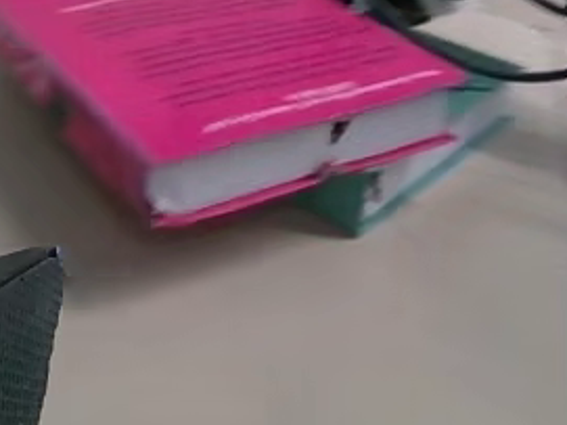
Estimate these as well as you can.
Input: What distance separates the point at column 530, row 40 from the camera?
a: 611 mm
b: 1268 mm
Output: a: 611 mm
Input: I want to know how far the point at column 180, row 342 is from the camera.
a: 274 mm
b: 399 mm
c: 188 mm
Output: a: 274 mm
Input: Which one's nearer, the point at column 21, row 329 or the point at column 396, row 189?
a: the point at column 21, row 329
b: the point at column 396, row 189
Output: a: the point at column 21, row 329
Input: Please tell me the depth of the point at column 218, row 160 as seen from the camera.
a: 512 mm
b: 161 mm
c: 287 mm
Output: c: 287 mm
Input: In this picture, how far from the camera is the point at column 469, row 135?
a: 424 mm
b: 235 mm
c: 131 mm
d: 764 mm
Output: a: 424 mm
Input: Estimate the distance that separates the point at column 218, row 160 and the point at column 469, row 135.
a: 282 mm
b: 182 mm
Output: b: 182 mm
